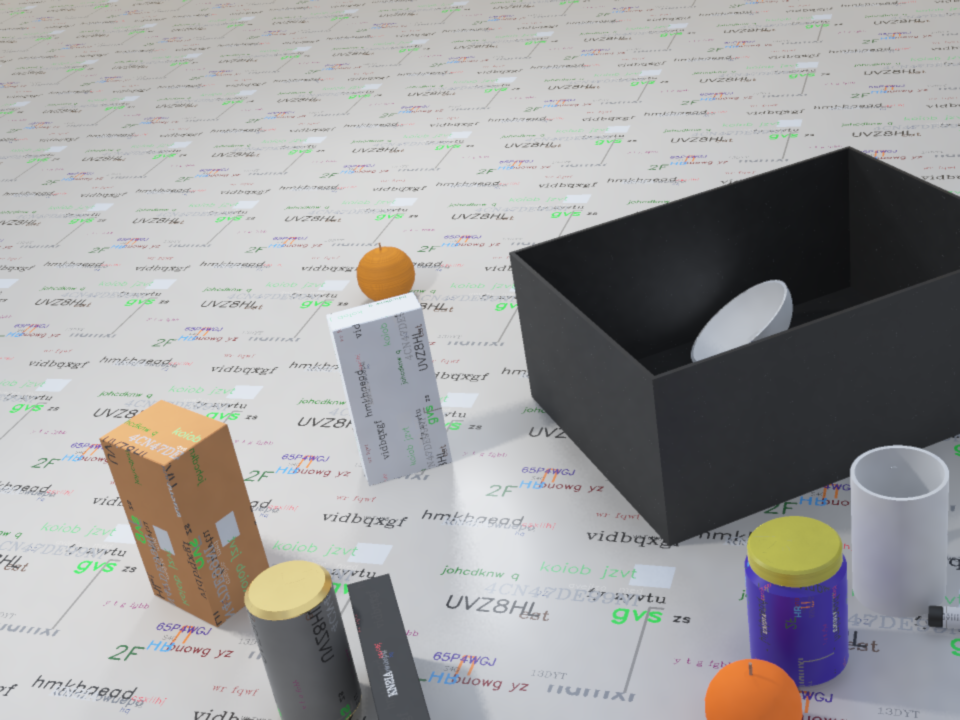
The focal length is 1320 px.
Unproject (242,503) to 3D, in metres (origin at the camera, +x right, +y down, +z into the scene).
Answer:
(-0.204, 0.123, 1.133)

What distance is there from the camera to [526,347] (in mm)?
1356

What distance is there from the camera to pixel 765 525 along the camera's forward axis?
97.2 cm

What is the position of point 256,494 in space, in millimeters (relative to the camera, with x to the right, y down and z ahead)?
(-223, 134, 1313)

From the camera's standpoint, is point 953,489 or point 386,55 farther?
point 386,55

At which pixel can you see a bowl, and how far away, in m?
[746,320], 1.408 m

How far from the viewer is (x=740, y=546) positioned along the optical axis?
3.705ft

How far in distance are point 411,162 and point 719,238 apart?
773 mm

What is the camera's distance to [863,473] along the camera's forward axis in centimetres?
103.1

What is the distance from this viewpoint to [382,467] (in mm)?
1289

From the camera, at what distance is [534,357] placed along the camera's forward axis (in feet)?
4.398

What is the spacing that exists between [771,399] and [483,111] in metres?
1.208

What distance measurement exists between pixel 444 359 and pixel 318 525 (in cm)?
31.0

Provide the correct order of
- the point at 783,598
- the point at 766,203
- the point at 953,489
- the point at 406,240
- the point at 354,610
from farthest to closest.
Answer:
the point at 406,240
the point at 766,203
the point at 953,489
the point at 354,610
the point at 783,598

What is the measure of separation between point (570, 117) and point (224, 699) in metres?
1.298

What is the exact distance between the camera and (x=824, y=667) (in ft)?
3.161

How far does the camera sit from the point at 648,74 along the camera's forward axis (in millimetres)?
2246

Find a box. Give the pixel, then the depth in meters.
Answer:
[187, 509], 1.086 meters

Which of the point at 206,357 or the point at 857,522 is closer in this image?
the point at 857,522
